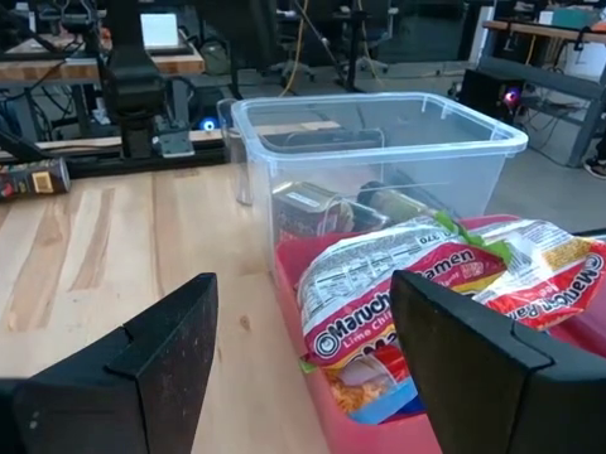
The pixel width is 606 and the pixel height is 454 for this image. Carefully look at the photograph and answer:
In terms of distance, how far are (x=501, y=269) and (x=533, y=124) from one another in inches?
149.39

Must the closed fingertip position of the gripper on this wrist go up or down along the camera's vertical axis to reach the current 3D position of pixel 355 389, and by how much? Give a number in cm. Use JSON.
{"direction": "down", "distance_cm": 8.1}

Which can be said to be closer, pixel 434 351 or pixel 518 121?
pixel 434 351

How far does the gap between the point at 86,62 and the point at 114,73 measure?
122.5cm

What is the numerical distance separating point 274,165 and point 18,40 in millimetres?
2000

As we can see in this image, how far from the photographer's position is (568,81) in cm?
281.1

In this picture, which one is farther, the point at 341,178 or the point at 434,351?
the point at 341,178

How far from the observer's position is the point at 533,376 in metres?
0.065

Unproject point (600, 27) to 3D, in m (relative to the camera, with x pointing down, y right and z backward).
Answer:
(-1.203, 1.783, -2.575)

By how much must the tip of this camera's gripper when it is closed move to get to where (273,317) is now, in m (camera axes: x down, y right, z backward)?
(0.065, -0.031, -0.271)

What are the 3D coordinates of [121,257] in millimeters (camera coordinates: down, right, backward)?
(34, -202, -445)

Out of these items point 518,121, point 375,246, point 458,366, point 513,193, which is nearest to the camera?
point 458,366

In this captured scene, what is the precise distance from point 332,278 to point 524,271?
5.14 inches

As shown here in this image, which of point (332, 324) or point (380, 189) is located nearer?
point (332, 324)

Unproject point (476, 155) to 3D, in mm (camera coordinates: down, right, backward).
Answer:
(-59, 143, -349)

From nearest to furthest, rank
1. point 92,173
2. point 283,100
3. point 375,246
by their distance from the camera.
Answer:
point 375,246, point 283,100, point 92,173

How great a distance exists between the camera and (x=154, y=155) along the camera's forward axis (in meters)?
0.654

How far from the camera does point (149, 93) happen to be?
1.887ft

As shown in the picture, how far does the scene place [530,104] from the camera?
3.257m

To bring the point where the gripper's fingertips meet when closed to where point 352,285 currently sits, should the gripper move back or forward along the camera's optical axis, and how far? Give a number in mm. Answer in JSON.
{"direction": "forward", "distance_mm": 150}

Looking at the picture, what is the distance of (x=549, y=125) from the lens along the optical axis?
346.2 cm

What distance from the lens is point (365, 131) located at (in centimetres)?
49.2

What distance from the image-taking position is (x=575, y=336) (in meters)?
0.372

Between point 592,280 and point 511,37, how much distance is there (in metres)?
3.669

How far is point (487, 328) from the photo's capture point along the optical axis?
0.259 ft

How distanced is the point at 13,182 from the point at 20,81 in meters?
1.265

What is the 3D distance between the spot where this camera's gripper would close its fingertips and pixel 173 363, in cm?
4.7
